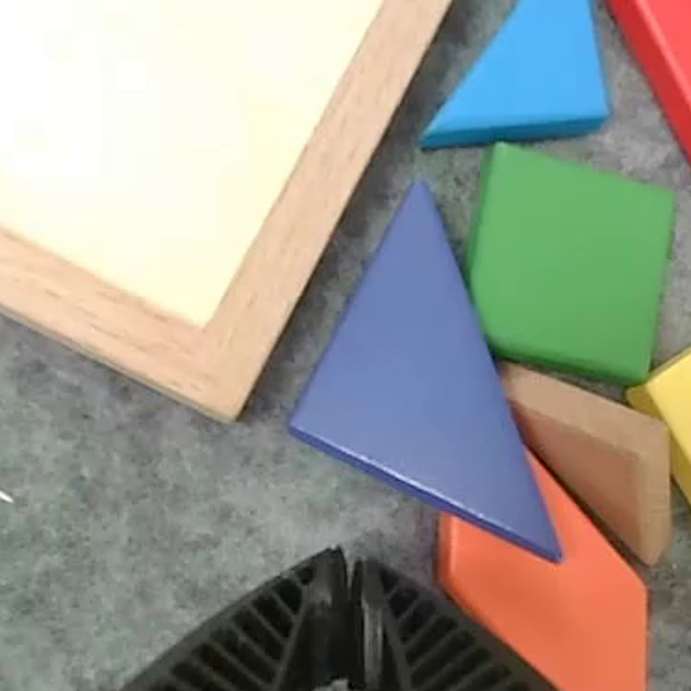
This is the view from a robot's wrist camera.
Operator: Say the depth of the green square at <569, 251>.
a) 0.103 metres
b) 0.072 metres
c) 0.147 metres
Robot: c
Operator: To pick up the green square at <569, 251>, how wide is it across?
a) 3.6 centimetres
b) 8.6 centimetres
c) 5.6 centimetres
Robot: a
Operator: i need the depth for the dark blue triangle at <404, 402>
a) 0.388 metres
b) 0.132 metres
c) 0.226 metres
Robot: b
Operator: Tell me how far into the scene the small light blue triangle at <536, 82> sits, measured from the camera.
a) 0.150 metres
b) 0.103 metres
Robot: a
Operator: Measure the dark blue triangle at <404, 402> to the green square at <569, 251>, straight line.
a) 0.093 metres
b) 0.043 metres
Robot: b
